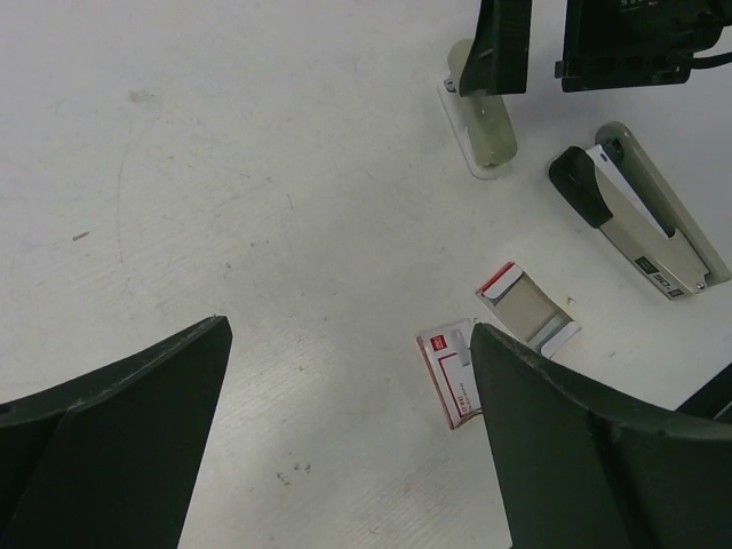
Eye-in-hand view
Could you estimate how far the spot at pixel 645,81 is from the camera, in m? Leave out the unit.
0.261

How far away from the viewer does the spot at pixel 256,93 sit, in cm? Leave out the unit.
38.2

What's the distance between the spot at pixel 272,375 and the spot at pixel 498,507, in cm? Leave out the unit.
17.5

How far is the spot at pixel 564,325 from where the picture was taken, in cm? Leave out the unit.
33.1

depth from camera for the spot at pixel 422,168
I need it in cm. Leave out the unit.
37.1

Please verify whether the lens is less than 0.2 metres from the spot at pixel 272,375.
no

